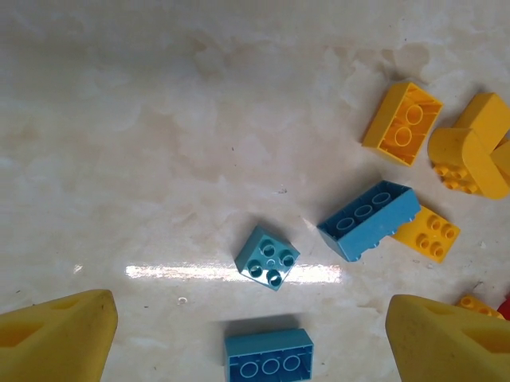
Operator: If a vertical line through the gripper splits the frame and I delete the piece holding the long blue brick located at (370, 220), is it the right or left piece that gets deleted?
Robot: right
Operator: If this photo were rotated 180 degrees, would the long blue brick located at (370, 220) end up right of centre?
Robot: no
